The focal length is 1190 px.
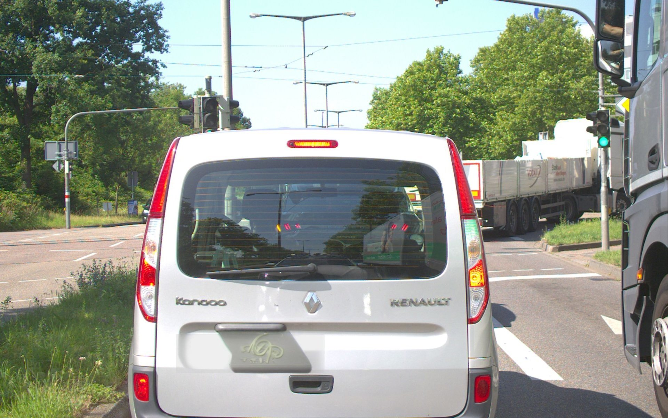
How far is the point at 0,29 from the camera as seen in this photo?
225 feet

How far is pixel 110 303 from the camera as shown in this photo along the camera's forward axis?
12796mm

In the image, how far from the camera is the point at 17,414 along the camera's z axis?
22.3 ft

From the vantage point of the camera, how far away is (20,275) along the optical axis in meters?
23.4

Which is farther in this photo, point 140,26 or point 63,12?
point 140,26

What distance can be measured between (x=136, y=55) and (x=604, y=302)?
61999 millimetres

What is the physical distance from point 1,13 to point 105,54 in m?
6.96

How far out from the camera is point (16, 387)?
7.19 m

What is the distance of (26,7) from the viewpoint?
220ft

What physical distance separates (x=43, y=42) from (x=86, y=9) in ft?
12.2

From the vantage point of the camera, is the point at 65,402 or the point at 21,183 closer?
the point at 65,402

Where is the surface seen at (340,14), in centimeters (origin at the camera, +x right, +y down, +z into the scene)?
(42, -950, 5999)

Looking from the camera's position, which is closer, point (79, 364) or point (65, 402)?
point (65, 402)

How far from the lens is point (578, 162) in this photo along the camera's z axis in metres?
40.3

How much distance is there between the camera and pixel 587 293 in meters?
17.4

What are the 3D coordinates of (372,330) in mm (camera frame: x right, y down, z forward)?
(180, 556, 5294)

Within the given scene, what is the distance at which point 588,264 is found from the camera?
23659mm

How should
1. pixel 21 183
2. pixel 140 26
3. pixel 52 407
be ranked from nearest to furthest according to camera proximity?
pixel 52 407, pixel 21 183, pixel 140 26

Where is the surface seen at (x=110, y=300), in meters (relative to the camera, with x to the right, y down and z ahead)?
(-2.48, 1.06, 13.34)

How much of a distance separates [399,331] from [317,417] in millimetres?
522

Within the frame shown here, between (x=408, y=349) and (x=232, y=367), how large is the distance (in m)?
0.80

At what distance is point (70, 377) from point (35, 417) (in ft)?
5.09

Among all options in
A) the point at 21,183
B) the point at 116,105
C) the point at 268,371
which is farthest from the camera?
the point at 116,105
